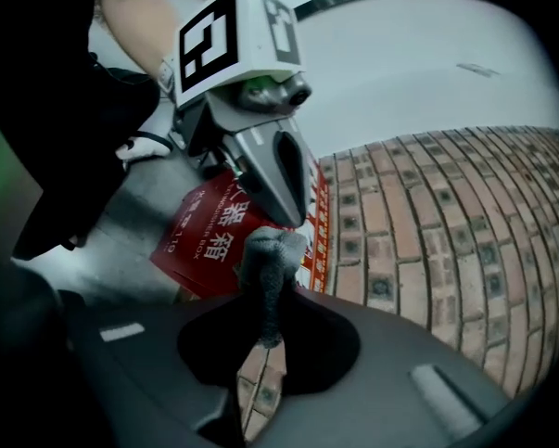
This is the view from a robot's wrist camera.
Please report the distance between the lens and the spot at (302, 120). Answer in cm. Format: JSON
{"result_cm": 41.6}
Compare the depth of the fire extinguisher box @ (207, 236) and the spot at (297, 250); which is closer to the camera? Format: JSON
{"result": "spot at (297, 250)"}
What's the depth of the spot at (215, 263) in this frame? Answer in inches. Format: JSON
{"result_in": 7.3}
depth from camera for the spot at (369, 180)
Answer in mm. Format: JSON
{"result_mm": 350}
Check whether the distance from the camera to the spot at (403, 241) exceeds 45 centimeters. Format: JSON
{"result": false}
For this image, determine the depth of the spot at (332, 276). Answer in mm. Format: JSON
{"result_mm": 281}
